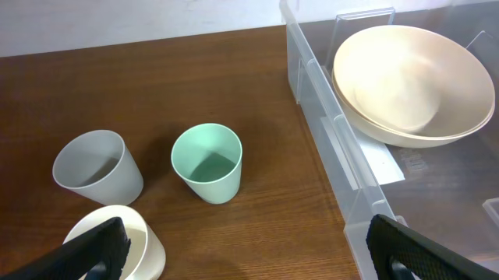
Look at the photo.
Prompt: The distance from the gripper fingertips to the cup at column 96, row 171 is what, in mm? Roughly is fine.
Response: About 307mm.

Prompt: How far ahead, along the approach direction, is the container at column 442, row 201 from the gripper fingers, in mm? Roughly is fine.
Response: The container is 172mm ahead.

Prompt: How far do I need to slide sideways to line up with the container, in mm? Roughly is fine.
Response: Just about 236mm right.

